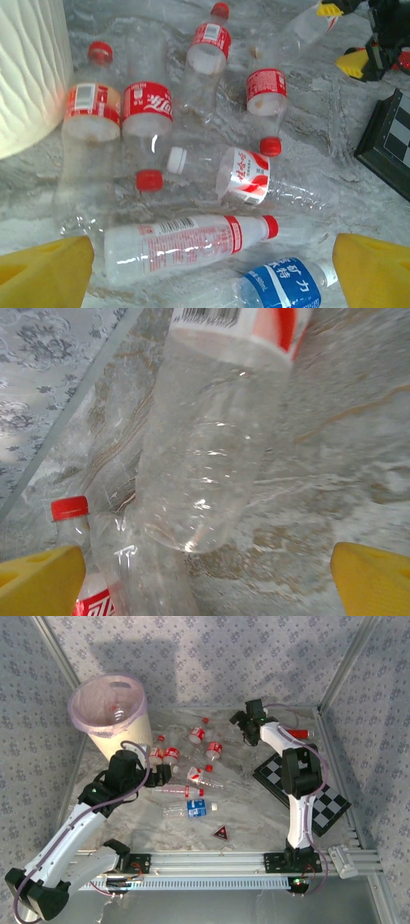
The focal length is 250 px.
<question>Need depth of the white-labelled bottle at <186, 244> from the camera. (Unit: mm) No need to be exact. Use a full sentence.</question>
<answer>The camera is separated from the white-labelled bottle at <186, 244> by 253 millimetres.</answer>
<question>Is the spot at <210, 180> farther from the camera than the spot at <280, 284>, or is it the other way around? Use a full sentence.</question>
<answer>Between the spot at <210, 180> and the spot at <280, 284>, the more distant from the lens is the spot at <210, 180>.</answer>
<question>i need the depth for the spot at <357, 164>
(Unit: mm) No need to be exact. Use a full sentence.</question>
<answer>From the look of it, the spot at <357, 164> is 438 millimetres from the camera.</answer>
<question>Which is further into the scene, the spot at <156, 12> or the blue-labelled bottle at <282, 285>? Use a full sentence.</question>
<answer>Comparing the spot at <156, 12> with the blue-labelled bottle at <282, 285>, the object at greater depth is the spot at <156, 12>.</answer>
